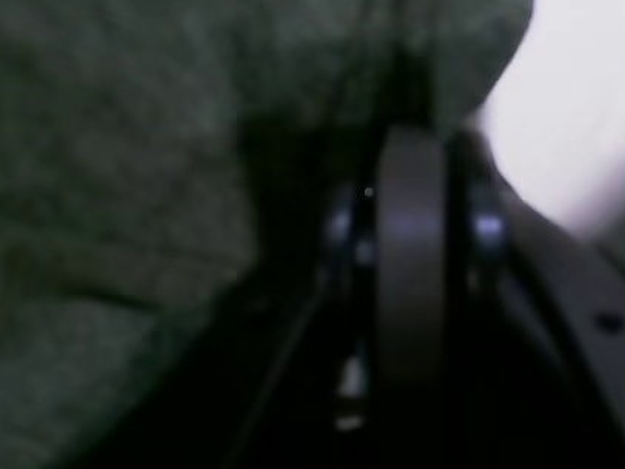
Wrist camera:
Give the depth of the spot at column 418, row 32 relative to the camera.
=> 11.8 centimeters
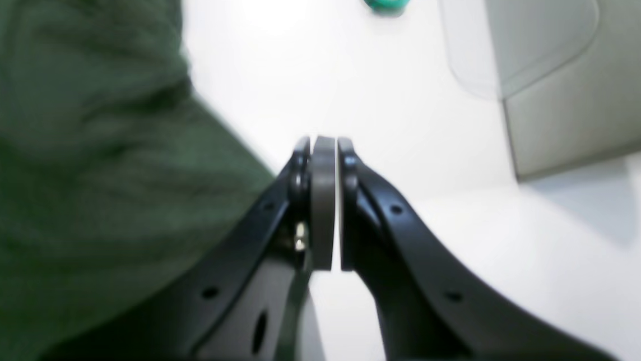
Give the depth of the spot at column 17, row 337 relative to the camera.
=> 16.5 centimeters
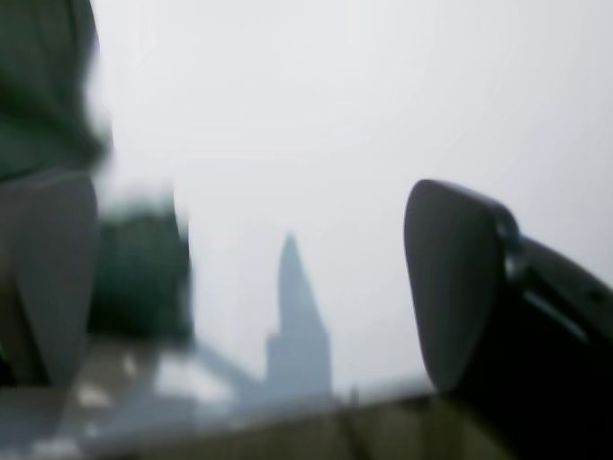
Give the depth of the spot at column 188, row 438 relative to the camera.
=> 23.0 centimeters
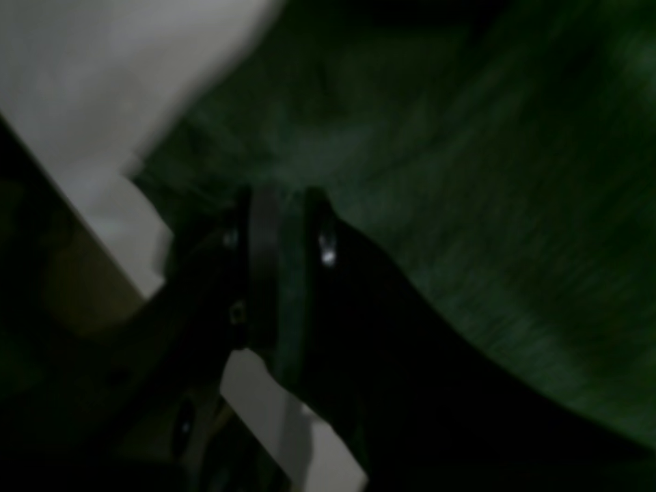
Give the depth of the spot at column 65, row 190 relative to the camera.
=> 18.9 centimeters
